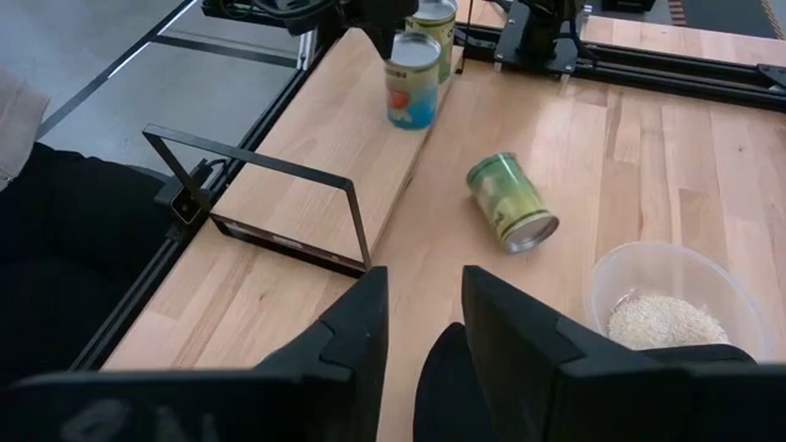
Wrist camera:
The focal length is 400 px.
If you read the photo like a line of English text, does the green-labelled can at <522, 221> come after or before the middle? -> after
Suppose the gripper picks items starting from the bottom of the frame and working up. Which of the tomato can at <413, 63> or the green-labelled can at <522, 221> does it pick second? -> the tomato can
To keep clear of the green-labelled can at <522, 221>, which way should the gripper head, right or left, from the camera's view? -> left
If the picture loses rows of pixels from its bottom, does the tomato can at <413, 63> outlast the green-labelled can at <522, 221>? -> yes
